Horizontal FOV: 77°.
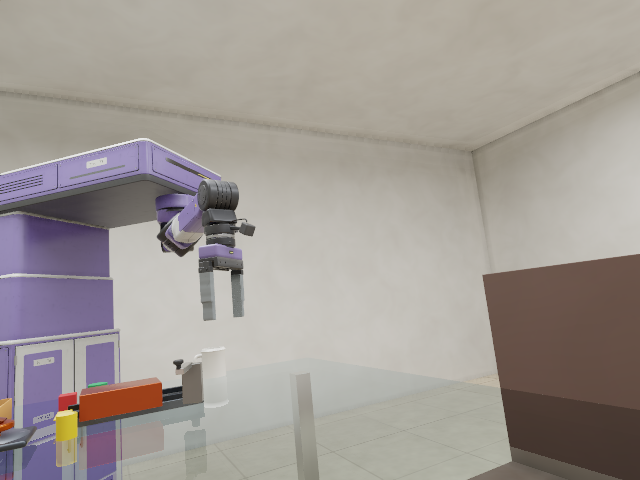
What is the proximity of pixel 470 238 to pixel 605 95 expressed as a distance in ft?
6.269

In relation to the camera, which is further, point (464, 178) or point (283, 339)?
point (464, 178)

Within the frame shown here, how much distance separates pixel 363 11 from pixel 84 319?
226.2cm

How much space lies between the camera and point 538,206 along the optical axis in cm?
435.2

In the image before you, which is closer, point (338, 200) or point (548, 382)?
point (548, 382)

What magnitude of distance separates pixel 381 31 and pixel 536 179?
268.2cm

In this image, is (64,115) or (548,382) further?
(64,115)

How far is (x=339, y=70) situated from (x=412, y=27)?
0.624 meters

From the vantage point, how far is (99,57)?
2.637 metres

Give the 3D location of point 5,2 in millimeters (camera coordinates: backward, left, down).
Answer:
(-2127, 1655, -1249)

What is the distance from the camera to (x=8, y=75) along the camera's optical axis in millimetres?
2728

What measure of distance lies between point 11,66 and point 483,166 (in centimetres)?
466.0

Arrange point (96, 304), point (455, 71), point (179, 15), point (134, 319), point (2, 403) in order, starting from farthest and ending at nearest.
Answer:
1. point (455, 71)
2. point (134, 319)
3. point (179, 15)
4. point (96, 304)
5. point (2, 403)

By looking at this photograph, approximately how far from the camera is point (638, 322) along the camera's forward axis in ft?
2.907

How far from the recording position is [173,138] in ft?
11.161

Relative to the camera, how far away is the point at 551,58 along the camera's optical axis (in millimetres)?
3179

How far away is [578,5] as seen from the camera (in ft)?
8.507

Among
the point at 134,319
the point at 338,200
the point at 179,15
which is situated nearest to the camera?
the point at 179,15

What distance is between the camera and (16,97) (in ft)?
9.601

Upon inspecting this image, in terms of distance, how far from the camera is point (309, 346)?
3.626m

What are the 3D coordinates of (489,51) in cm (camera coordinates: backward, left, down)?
(-300.2, -125.9, -140.0)

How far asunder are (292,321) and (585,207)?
3028 mm

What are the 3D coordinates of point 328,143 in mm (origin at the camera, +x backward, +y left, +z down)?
(-4131, -87, -986)
